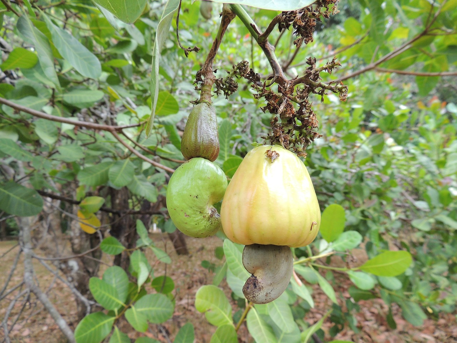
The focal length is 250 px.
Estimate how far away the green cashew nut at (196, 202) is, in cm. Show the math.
Edges: (196, 157), (196, 237)
Real span ≈ 4.9 cm
Apparent span = 237 - 157 = 80 px
Depth = focal length · real span / apparent span = 250 · 4.9 / 80 = 15.3 cm
